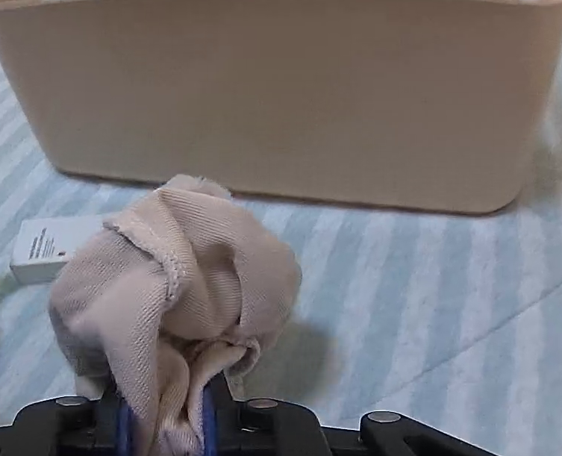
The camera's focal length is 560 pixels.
Measure the straight-line distance from pixel (172, 378) to pixel (383, 49). Answer in inches. Digits only.
=> 5.8
Measure pixel (476, 379) to the bundled beige cloth at (178, 280), straight line. Answer in inches. Digits only. (Use "missing" if it's out of view.)
=> 5.5
Guess how far pixel (179, 94) is from the lens. Answer in inches. Digits only.
=> 9.4
